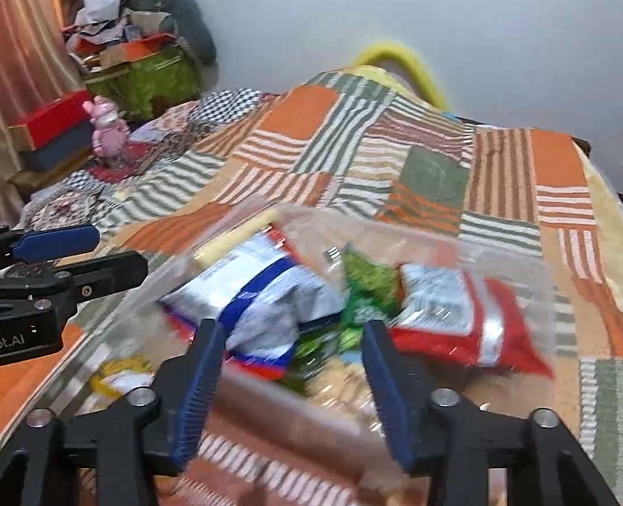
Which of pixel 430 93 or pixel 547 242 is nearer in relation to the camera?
pixel 547 242

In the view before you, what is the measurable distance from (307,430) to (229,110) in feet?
3.29

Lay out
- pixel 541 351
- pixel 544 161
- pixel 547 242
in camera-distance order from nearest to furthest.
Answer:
pixel 541 351 → pixel 547 242 → pixel 544 161

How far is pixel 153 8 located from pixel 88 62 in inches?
16.31

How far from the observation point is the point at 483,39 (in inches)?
44.37

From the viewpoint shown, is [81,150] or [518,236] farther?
[81,150]

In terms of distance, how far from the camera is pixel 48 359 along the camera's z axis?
259 millimetres

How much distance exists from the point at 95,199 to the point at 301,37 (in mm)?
1183

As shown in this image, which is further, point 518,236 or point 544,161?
point 544,161

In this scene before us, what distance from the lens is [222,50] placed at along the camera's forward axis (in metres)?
1.54

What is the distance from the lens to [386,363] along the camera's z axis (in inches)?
3.76

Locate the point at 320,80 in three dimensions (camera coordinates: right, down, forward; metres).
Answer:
(0.026, -0.395, 0.749)

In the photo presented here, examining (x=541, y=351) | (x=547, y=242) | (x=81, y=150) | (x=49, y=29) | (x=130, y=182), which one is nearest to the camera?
(x=541, y=351)

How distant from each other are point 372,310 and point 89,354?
243mm

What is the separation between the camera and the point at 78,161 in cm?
92.0

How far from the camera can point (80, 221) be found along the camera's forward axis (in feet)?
2.23

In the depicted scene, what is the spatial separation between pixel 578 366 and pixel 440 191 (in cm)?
35.1

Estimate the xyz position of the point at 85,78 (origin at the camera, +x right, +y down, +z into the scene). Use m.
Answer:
(-1.099, -0.854, 1.325)

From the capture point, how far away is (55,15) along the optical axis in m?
1.16

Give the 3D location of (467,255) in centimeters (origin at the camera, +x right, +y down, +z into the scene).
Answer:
(11.0, 0.2, 23.4)

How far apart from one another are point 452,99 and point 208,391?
1.59 m

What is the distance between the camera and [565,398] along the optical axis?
194 millimetres

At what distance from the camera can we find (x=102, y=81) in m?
1.31
